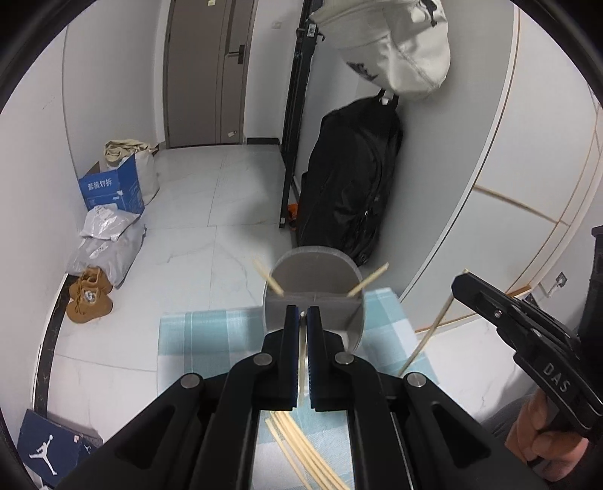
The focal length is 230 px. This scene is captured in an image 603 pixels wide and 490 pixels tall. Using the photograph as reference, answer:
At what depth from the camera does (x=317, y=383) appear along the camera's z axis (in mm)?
69

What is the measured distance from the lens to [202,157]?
1.82 m

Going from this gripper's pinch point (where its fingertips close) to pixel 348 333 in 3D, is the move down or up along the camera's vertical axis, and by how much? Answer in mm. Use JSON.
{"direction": "down", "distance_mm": 54}

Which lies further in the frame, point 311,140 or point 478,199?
point 311,140

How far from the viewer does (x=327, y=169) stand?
493mm

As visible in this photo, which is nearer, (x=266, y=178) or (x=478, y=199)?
(x=478, y=199)

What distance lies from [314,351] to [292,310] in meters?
0.04

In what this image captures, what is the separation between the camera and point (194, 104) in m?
1.74

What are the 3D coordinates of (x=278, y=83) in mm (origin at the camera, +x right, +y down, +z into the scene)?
(-213, -1679, 1769)

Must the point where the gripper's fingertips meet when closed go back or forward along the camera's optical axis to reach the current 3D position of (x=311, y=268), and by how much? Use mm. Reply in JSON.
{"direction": "forward", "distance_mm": 130}

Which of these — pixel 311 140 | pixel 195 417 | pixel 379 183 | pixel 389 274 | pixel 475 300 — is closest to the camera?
pixel 195 417

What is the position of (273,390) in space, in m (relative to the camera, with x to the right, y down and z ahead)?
(-0.009, 0.044, 0.068)

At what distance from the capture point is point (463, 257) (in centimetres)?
42.6

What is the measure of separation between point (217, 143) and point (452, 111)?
2.35 metres

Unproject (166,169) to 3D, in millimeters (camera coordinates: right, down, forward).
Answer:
(-1130, -748, 1624)

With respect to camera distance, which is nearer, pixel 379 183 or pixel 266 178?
pixel 379 183

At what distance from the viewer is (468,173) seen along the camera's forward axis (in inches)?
10.85

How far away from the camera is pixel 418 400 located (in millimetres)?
53

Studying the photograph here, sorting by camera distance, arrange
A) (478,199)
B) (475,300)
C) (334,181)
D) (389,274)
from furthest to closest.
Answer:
(389,274)
(334,181)
(478,199)
(475,300)

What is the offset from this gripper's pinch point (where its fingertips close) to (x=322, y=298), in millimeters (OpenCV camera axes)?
(24, 9, 116)

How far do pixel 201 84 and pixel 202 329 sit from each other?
90.69 inches

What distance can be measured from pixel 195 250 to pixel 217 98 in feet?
5.59

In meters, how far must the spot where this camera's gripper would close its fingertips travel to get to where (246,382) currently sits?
0.07

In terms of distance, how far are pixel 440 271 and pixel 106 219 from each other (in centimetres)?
132.2

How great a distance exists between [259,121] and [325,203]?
204.6 cm

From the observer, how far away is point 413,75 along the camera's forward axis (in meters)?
0.25

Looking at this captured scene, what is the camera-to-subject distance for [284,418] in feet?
0.85
